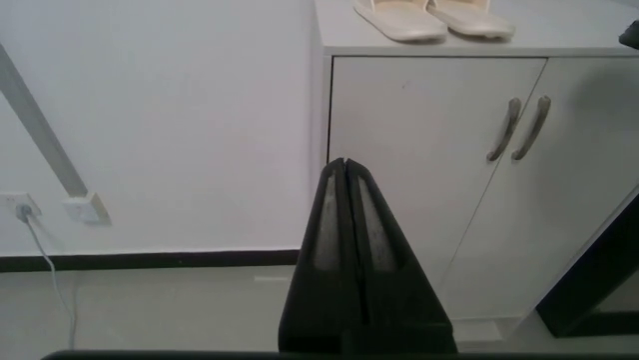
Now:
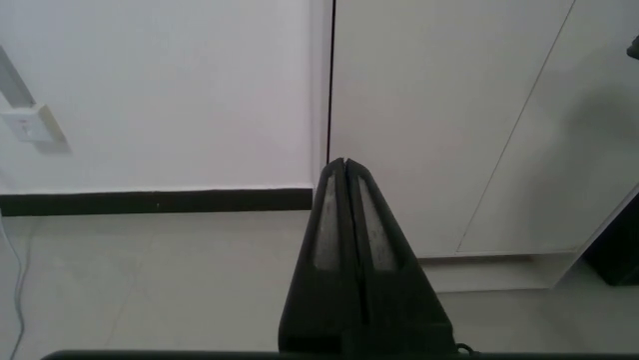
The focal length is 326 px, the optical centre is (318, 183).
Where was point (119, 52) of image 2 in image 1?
[158, 158]
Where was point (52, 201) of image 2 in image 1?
[94, 260]
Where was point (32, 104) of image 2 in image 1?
[85, 193]
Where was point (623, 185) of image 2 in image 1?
[550, 283]
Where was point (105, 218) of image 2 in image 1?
[138, 272]
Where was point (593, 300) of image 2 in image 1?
[537, 350]
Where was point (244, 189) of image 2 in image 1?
[255, 251]
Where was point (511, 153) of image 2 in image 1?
[463, 268]
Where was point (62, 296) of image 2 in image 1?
[110, 345]
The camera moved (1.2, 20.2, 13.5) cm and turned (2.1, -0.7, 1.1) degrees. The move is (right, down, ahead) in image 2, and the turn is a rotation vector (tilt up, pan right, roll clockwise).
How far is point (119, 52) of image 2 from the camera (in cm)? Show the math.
Same point in image 1: (158, 158)
Lens distortion: small
Corrected for the turn = (158, 158) rotated by (-2.1, 0.7, -1.1) degrees = (163, 173)
Disparity in y = 173 - 52 = 121 px
Pixels from centre = 173 - 183 = -10 px
Depth = (focal length * move down - pixels from centre * move ahead) / disparity = (326 * 20.2 - (-10) * 13.5) / 121 = (6585.2 - (-135)) / 121 = 6720.2 / 121 = 55.5 cm
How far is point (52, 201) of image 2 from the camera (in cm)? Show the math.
Same point in image 1: (94, 260)
Lens distortion: small
Corrected for the turn = (94, 260) rotated by (-2.1, 0.7, -1.1) degrees = (99, 276)
Disparity in y = 276 - 201 = 75 px
Pixels from centre = 276 - 183 = 93 px
Depth = (focal length * move down - pixels from centre * move ahead) / disparity = (326 * 20.2 - 93 * 13.5) / 75 = (6585.2 - 1255.5) / 75 = 5329.7 / 75 = 71.1 cm
